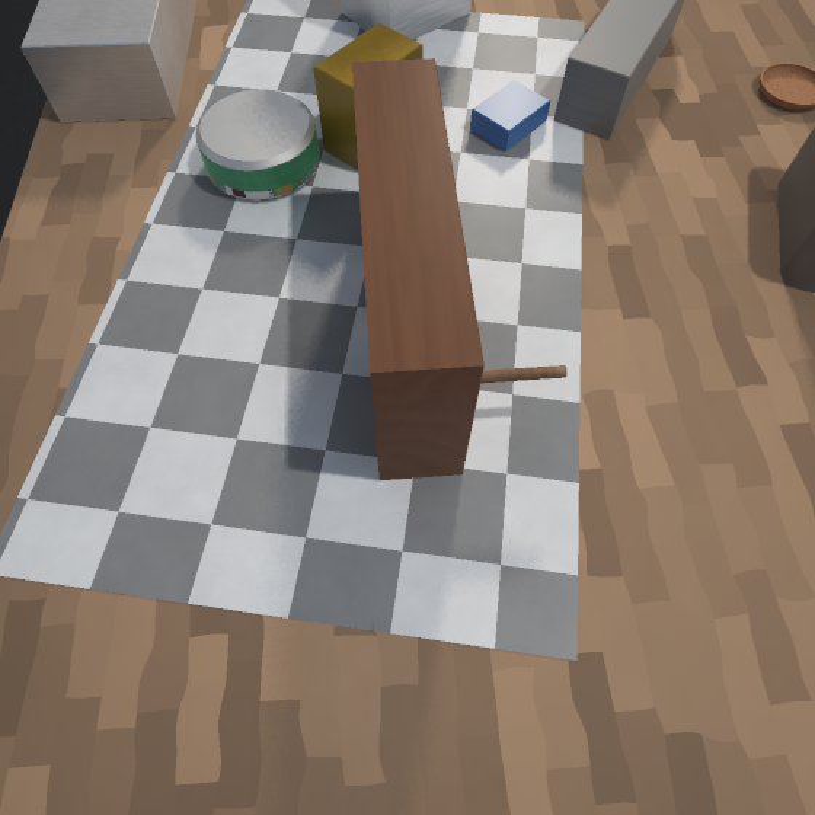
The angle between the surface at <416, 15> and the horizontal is 90 deg.
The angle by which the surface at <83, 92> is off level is 90 deg.
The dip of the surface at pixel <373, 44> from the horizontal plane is 0 deg.
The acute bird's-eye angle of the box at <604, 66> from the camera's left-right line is 61 deg.
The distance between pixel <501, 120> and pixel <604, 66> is 80 millimetres.
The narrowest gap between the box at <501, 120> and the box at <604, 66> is 6 millimetres.
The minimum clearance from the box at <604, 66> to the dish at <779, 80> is 83 millimetres.
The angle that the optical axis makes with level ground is 61 deg.
